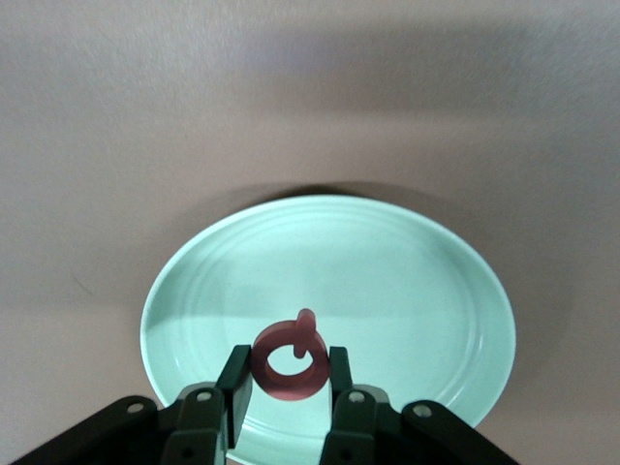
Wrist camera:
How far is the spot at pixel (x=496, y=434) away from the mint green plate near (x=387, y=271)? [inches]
roughly 6.4 in
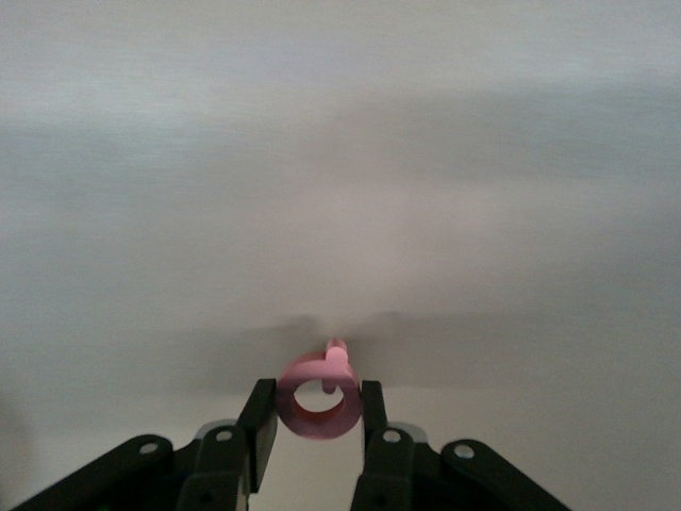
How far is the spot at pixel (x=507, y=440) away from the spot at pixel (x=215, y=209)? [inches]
roughly 6.7 in
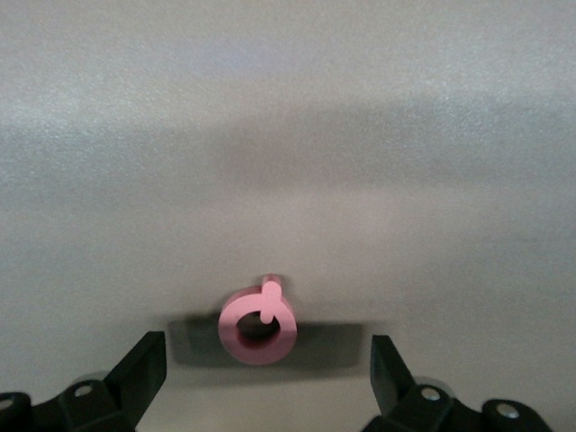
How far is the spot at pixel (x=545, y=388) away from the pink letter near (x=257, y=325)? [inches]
roughly 5.4 in
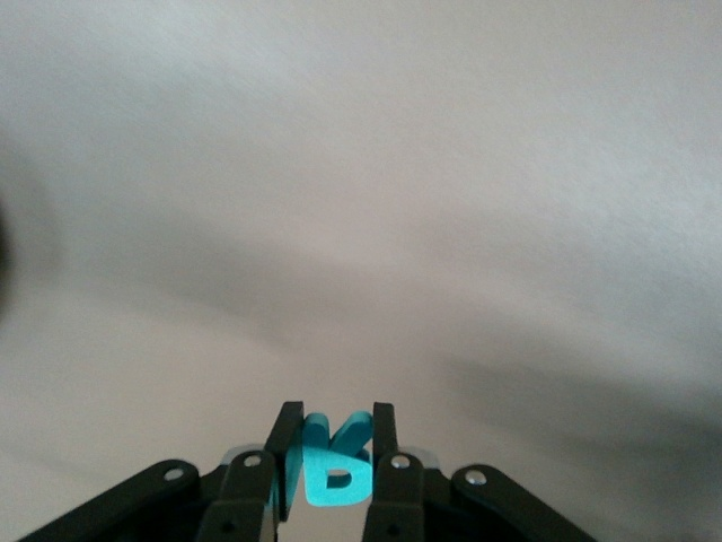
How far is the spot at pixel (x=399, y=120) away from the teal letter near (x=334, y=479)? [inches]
roughly 7.0 in
